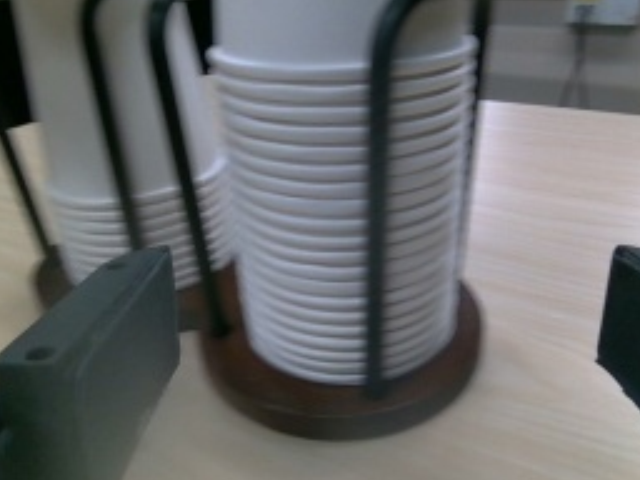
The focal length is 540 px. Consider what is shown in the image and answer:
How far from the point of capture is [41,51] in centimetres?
19.1

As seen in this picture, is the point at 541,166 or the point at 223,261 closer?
the point at 223,261

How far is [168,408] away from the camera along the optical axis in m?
0.18

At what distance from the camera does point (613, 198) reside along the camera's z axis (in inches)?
12.02

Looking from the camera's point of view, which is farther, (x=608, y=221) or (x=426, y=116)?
(x=608, y=221)

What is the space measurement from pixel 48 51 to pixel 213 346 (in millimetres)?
117

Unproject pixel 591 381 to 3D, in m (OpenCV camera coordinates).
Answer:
(0.093, 0.048, 0.182)

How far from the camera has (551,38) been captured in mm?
1484

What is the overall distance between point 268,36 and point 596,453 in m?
0.15

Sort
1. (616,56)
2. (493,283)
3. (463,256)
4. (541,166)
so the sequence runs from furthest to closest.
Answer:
(616,56) > (541,166) > (463,256) > (493,283)

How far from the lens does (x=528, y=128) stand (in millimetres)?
424

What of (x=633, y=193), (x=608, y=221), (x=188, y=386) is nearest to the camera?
(x=188, y=386)

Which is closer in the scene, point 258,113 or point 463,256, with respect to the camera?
point 258,113

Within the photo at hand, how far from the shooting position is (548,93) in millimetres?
1547

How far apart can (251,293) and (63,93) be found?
9.8 cm

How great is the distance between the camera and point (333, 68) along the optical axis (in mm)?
126

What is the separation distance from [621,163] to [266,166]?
297 mm

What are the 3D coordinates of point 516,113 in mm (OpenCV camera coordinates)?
(171, -110, 463)

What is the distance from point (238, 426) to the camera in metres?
0.17

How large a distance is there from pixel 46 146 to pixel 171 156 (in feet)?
0.25

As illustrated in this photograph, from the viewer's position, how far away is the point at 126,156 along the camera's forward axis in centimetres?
19.4

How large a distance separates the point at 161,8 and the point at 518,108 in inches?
15.72

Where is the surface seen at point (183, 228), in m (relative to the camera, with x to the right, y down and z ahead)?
(-0.054, -0.004, 0.217)
